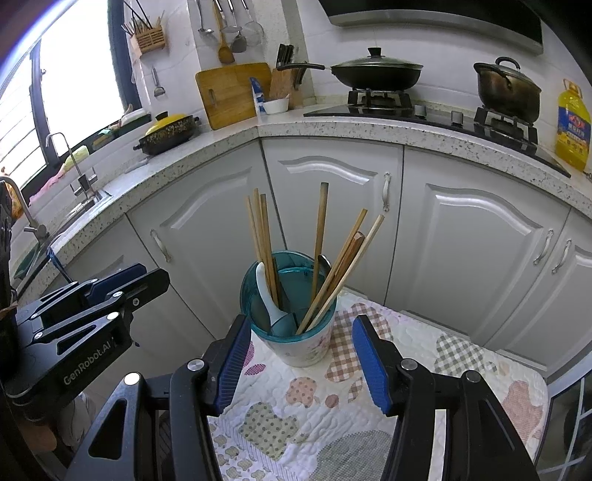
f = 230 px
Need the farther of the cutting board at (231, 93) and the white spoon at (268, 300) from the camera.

the cutting board

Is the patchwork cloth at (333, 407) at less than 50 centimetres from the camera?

yep

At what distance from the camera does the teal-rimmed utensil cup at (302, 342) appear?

25.1 centimetres

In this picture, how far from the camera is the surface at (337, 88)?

86.4 centimetres

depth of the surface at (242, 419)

27.5 centimetres

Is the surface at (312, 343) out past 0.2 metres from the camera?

yep

